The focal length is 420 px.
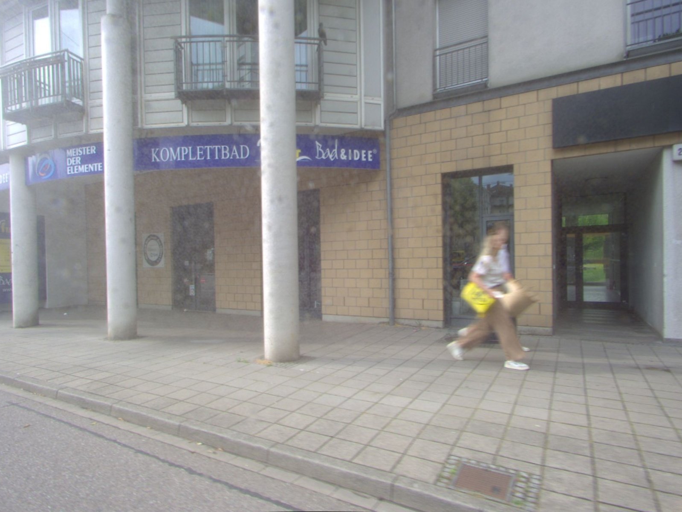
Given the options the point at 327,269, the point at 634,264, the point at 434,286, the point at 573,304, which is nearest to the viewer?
the point at 434,286

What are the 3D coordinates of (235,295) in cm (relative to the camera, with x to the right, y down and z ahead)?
(-280, 100, 1097)

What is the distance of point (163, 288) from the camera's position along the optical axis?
12.3 m

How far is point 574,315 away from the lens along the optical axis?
10260mm

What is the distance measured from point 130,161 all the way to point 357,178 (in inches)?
181

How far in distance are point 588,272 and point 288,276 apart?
9.71 m

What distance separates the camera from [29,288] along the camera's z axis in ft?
30.6

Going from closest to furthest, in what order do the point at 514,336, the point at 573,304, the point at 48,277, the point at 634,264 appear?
the point at 514,336, the point at 634,264, the point at 573,304, the point at 48,277

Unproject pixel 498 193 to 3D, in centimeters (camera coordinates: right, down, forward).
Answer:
(404, -153, 1115)

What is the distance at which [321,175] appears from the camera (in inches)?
382

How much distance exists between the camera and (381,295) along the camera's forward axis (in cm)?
902

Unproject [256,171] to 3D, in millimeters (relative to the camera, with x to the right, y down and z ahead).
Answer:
(-2179, -2079, 10641)

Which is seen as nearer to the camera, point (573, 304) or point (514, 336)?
point (514, 336)

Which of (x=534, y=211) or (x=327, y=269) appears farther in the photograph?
(x=327, y=269)

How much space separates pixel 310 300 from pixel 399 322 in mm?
2475

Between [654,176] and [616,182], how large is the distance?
221 cm

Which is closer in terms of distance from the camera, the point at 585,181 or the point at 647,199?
the point at 647,199

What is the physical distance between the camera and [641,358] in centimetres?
607

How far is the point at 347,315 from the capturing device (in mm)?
9372

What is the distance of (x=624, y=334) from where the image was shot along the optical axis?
775cm

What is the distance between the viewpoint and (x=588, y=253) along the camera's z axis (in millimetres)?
11998

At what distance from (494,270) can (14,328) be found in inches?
395

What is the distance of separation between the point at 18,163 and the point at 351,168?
7.67 meters
